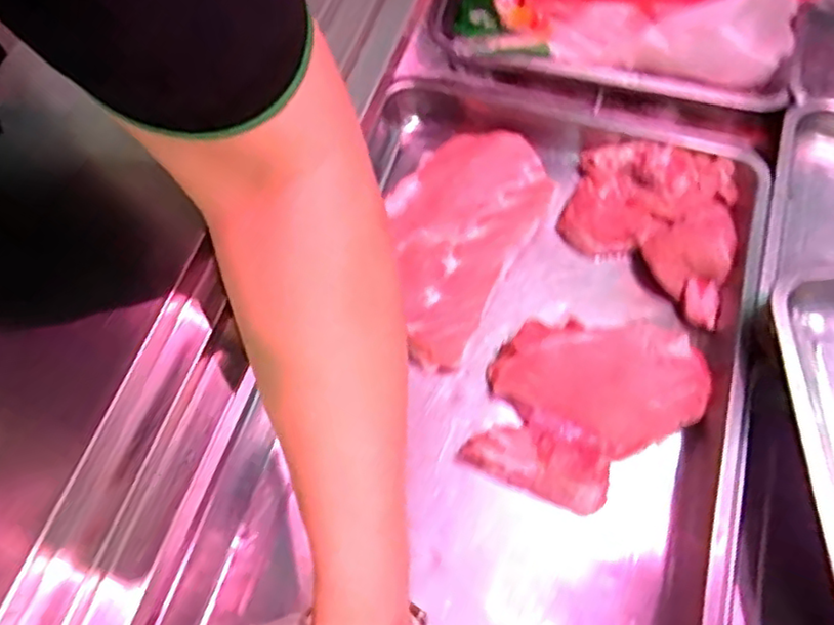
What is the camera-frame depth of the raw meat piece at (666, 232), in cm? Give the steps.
Opposite edges: (692, 150), (692, 325)
True size across the line of sight ≈ 16.8 cm
Size in the image = 325 - 150 = 175 px
Focal length ≈ 660 px
Distance = focal length × true size / size in the image = 660 × 16.8 / 175 = 63.4 cm
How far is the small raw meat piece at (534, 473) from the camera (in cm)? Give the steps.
Opposite edges: (467, 440), (606, 501)
True size across the line of sight ≈ 12.5 cm
Size in the image = √((606 - 467)² + (501 - 440)²) = 152 px
Distance = focal length × true size / size in the image = 660 × 12.5 / 152 = 54.3 cm
